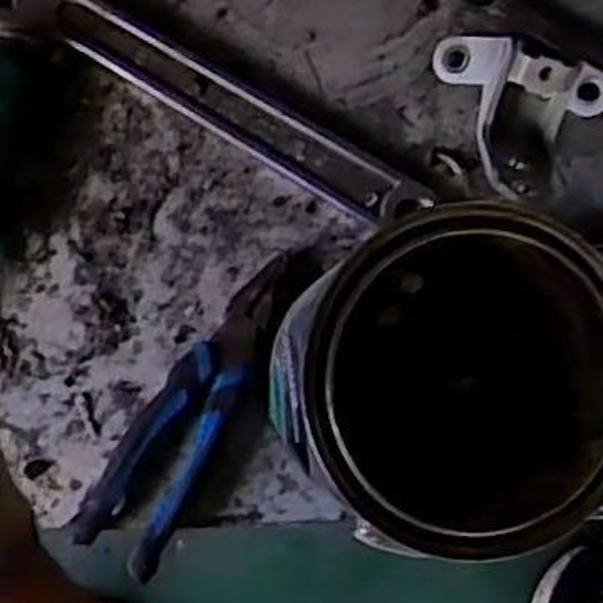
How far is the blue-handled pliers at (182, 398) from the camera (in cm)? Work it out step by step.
Edge pixels: (289, 255), (131, 573)
Physical span across the line of sight: about 20.1 cm
Apparent span = sqrt((289 - 131)^2 + (573 - 255)^2) = 355 px
Focal length: about 990 px
Depth = focal length * physical span / apparent span = 990 * 20.1 / 355 = 56.1 cm
